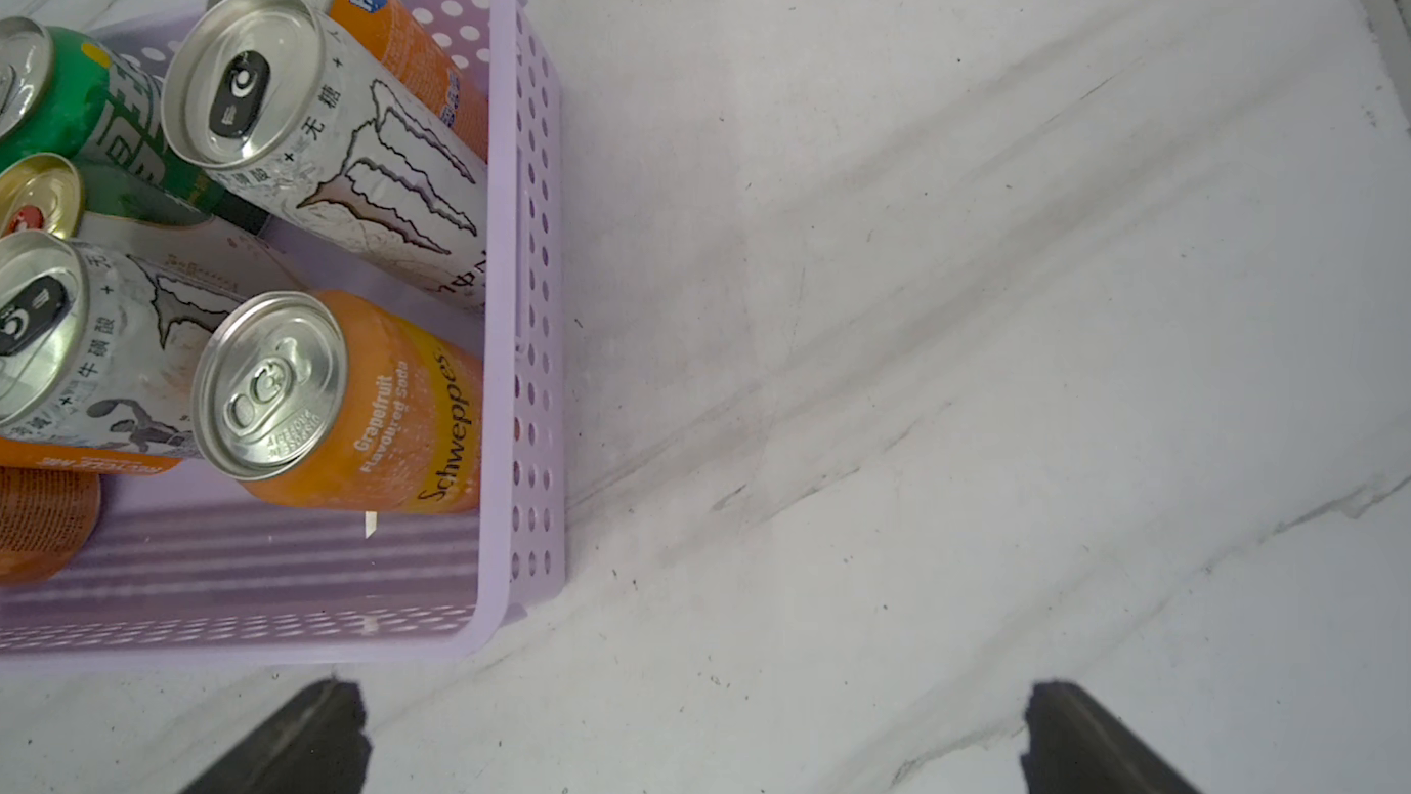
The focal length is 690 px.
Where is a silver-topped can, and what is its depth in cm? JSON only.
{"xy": [300, 124], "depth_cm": 19.1}
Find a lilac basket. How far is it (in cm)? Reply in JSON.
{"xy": [204, 576], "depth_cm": 32.4}
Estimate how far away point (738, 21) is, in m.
0.335
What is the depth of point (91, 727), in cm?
31.6
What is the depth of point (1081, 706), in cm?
8.9
